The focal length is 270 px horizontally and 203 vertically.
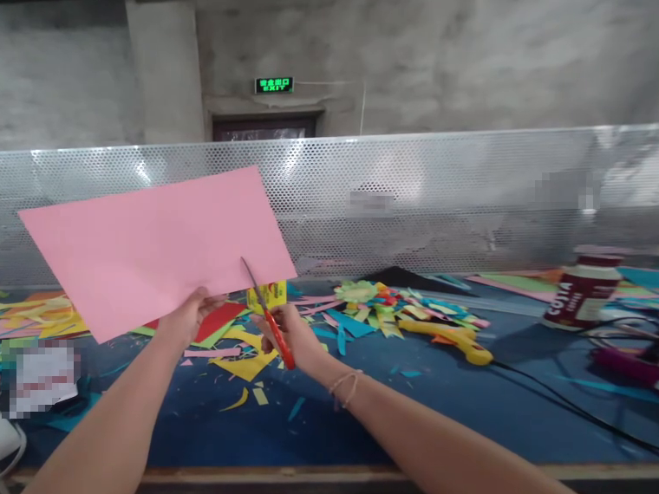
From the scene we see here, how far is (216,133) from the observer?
93.19 inches

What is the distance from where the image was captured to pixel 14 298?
48.7cm

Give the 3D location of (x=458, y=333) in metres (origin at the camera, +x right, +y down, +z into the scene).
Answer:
(0.198, 0.195, 0.564)

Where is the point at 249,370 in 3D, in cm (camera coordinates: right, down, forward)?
(-10.6, 23.7, 36.6)

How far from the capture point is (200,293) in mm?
341

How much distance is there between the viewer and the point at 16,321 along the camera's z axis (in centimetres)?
35.6

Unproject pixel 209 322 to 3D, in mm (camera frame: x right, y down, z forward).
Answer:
(-225, 201, 495)

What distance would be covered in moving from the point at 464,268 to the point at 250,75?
2.47m

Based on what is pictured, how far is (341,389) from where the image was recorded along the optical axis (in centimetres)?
30.3

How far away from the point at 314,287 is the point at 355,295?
149mm

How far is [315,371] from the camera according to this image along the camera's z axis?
314mm

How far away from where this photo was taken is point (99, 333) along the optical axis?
8.58 inches

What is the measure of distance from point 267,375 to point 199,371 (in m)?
0.10

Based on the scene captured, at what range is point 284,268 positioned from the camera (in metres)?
0.39

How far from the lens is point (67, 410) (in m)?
0.21
